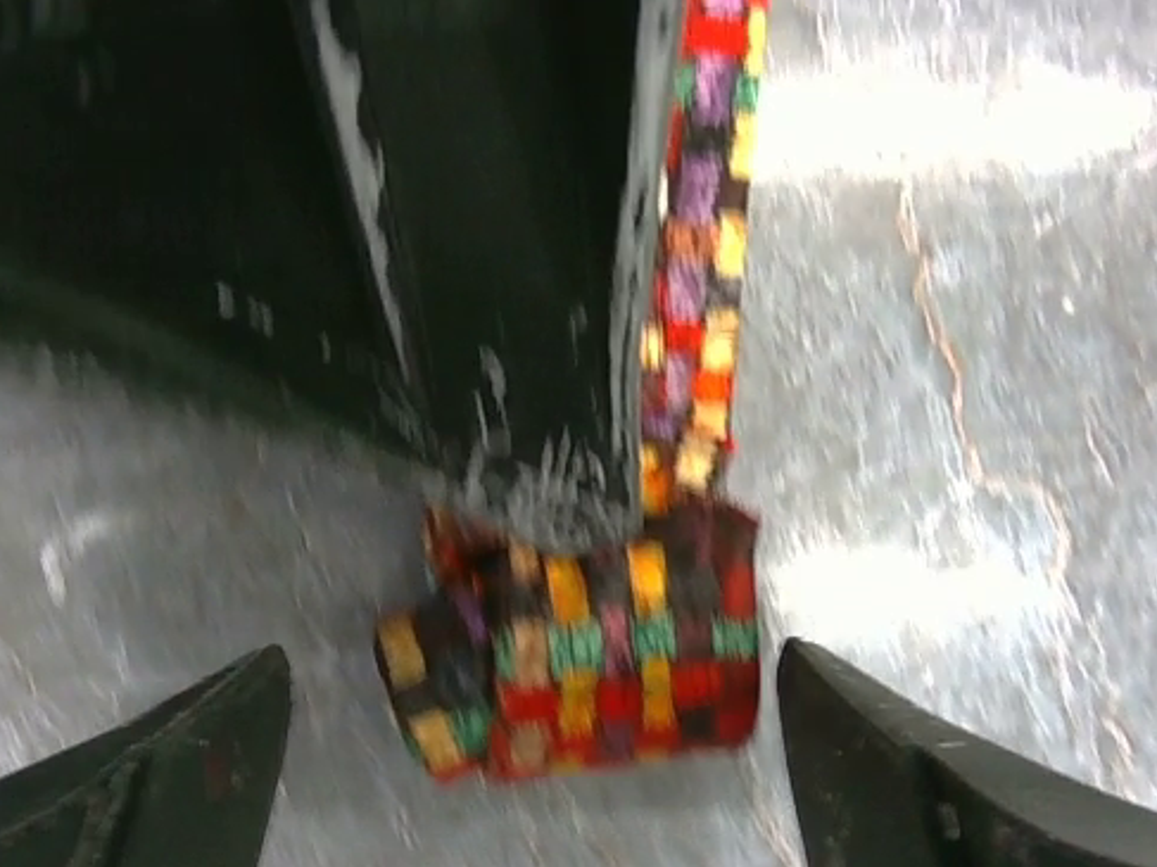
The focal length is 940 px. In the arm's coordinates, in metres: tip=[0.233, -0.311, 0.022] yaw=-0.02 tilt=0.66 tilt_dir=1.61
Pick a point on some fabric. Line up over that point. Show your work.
Fabric: at (611, 656)
Where the gripper would land: (533, 669)
Error right in the image ~ 0.012 m
Error up in the image ~ 0.009 m
Image right, in the arm's axes = (cos(yaw), sin(yaw)) = (cos(-0.02), sin(-0.02)) = (1.000, -0.020)
Image up, in the arm's axes = (-sin(yaw), cos(yaw)) = (0.020, 1.000)
Move = error right * image right + error up * image up = 0.012 * (1.000, -0.020) + 0.009 * (0.020, 1.000) = (0.012, 0.009) m
New position = tip + move = (0.233, -0.311) + (0.012, 0.009) = (0.245, -0.302) m
Length of the move = sqrt(0.012**2 + 0.009**2) = 0.015 m
Lined up to begin with (within 0.02 m)? 0.015 < 0.02, so yes
